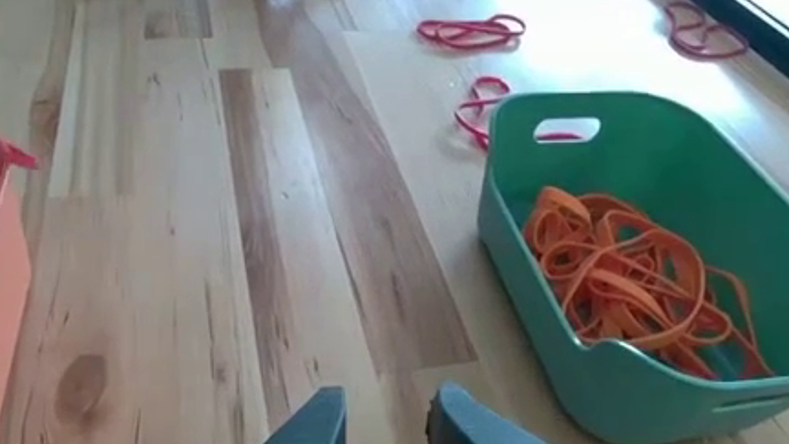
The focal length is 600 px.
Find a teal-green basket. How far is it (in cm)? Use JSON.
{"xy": [658, 159], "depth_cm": 28.0}
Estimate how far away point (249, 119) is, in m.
0.332
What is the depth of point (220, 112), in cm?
33.4
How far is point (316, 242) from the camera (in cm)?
27.5
